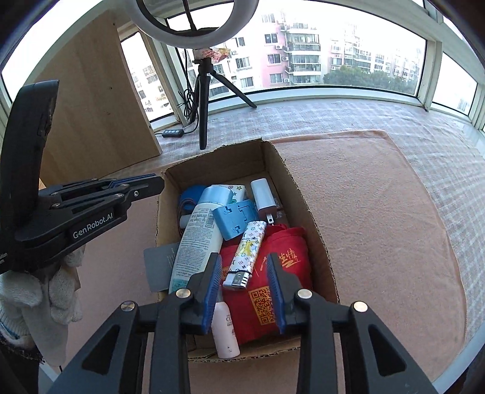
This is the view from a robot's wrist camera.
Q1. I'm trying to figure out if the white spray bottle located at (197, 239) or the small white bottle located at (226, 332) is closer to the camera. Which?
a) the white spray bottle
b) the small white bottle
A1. b) the small white bottle

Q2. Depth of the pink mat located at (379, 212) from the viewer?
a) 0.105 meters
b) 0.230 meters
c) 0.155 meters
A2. b) 0.230 meters

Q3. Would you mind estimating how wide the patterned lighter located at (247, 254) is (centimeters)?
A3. 2.0 centimeters

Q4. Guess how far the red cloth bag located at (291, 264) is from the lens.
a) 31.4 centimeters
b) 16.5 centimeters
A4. b) 16.5 centimeters

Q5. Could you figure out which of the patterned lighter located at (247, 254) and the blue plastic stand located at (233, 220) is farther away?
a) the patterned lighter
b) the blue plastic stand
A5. b) the blue plastic stand

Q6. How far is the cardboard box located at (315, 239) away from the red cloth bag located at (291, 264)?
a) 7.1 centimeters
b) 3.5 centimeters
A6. b) 3.5 centimeters

